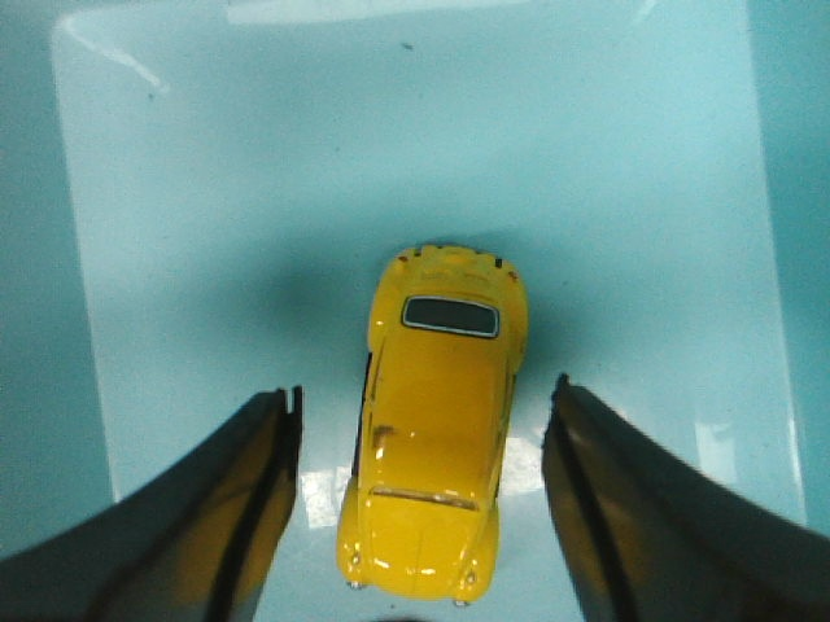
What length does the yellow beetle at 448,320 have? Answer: 3.7 inches
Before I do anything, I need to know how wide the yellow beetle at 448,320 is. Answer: 1.5 inches
